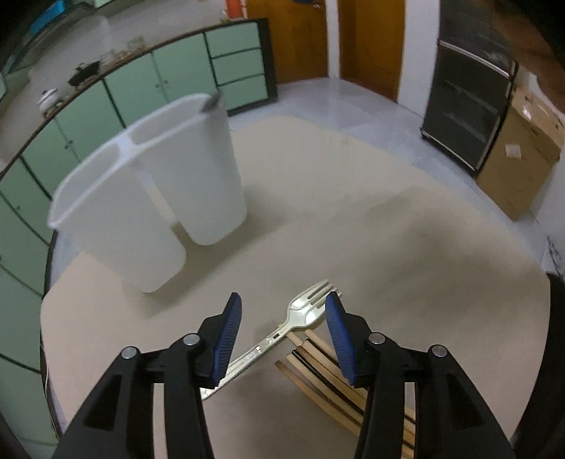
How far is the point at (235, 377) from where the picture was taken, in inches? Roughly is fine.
5 in
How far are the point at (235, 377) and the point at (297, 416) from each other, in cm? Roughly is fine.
5 cm
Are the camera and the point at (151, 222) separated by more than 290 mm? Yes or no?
no
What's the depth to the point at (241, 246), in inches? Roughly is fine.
8 in
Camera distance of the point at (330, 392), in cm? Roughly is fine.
12 cm
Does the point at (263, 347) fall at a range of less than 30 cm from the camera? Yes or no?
yes
